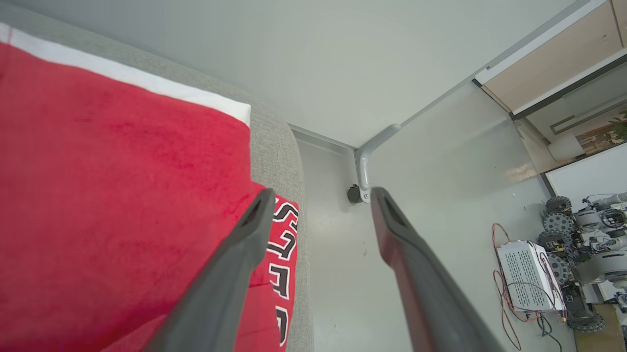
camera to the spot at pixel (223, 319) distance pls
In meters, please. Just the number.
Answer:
0.060
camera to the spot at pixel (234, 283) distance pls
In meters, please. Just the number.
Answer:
0.068
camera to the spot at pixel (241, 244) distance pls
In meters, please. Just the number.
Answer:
0.078
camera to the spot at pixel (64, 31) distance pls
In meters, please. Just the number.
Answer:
0.200
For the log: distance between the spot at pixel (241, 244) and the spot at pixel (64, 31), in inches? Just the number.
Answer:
11.1
